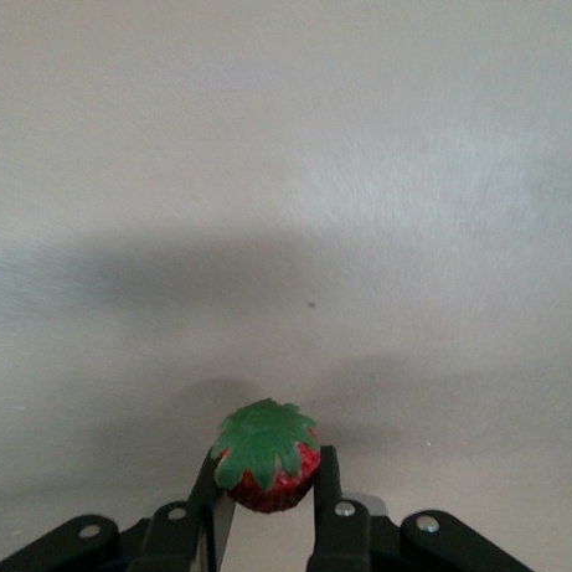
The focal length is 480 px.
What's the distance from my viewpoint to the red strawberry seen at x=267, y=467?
13.4 cm
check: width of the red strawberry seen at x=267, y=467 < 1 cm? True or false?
False
